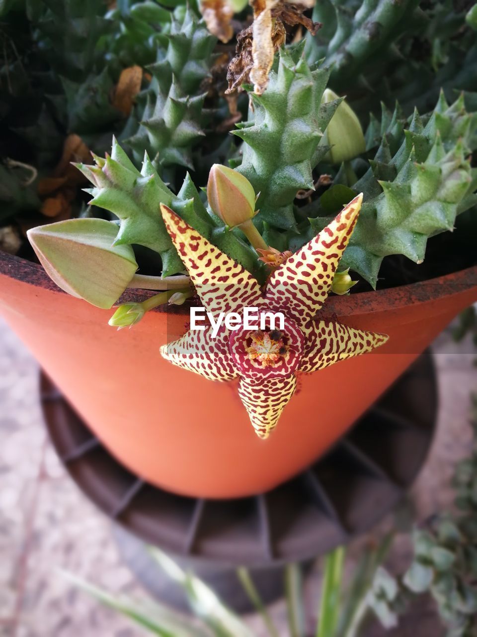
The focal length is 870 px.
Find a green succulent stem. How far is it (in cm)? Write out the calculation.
Location: (284, 136)
Endpoints: (269, 224), (301, 48)
Apparent size = √((301 - 269)² + (224 - 48)²) = 179 px
Actual size ≈ 5.6 cm
Distance = focal length × actual size / apparent size = 870 × 5.6 / 179 = 27.2 cm
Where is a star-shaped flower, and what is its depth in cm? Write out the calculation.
Location: (279, 294)
Endpoints: (201, 374), (361, 200)
Apparent size = √((361 - 201)² + (374 - 200)²) = 236 px
Actual size ≈ 7.2 cm
Distance = focal length × actual size / apparent size = 870 × 7.2 / 236 = 26.5 cm
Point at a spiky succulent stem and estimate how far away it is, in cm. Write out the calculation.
Location: (145, 209)
Endpoints: (77, 164), (259, 271)
Apparent size = √((259 - 77)² + (271 - 164)²) = 211 px
Actual size ≈ 6.4 cm
Distance = focal length × actual size / apparent size = 870 × 6.4 / 211 = 26.4 cm
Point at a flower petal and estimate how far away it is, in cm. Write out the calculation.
Location: (312, 268)
Endpoints: (283, 310), (361, 195)
Apparent size = √((361 - 283)² + (310 - 195)²) = 139 px
Actual size ≈ 4.2 cm
Distance = focal length × actual size / apparent size = 870 × 4.2 / 139 = 26.3 cm
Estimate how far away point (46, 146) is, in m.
0.360
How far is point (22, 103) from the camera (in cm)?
36.0
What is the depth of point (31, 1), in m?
0.335
